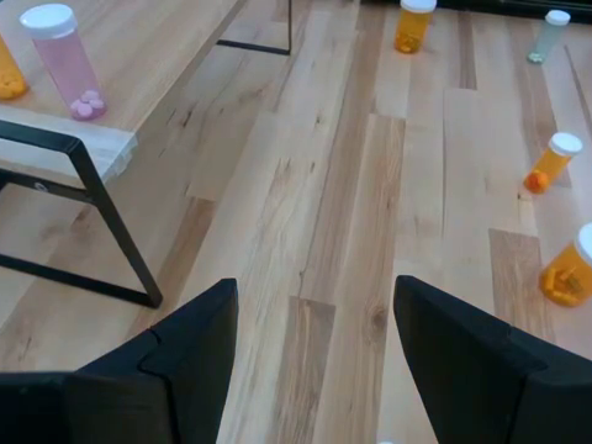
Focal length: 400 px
Operator: To carry the small pink bottle at pixel (48,20) over to the small orange bottle at pixel (564,148), should the arm head toward the right side of the frame?
A. no
B. yes
Robot: B
Operator: Putting the small orange bottle at pixel (564,148) and the small pink bottle at pixel (48,20) in a lunchbox without changing their sideways order in the image, on which side does the small orange bottle at pixel (564,148) end up: left or right?
A. left
B. right
Robot: B
Operator: If detections are sorted by top-left-origin y in descending order, which comes first, the small pink bottle at pixel (48,20) or the small orange bottle at pixel (564,148)?
A. the small pink bottle
B. the small orange bottle
Robot: B
Operator: A laser rangefinder at the camera fires one pulse that strikes both the small pink bottle at pixel (48,20) and the small orange bottle at pixel (564,148). Does the reflection off the small pink bottle at pixel (48,20) come back later?
A. no
B. yes
Robot: A
